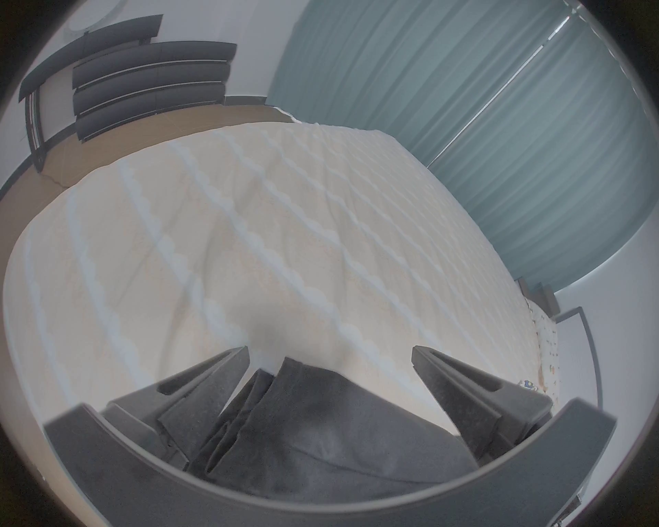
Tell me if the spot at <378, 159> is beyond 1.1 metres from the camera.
No.
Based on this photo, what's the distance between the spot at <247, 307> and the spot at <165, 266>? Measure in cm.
Close to 8.4 centimetres.
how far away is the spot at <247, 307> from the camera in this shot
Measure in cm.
The depth is 14.3 centimetres.
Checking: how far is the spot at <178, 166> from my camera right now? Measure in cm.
It's roughly 16.4 centimetres from the lens.
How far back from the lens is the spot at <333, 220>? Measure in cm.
25.0 centimetres from the camera.
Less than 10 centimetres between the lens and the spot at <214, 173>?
No.
